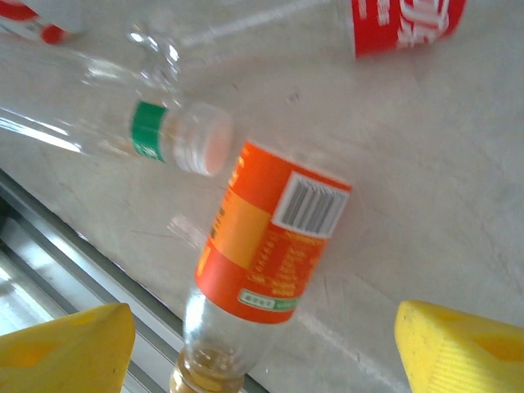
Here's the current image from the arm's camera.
Operator: If the robot grabbed the metal rail seen at <49, 245> when it meant to grab the orange-labelled bottle seen at <269, 237>, did it err to the right or left?
Robot: Left
Operator: Gripper's leading side when heading for the metal rail seen at <49, 245>, camera view: left or right?
Robot: Left
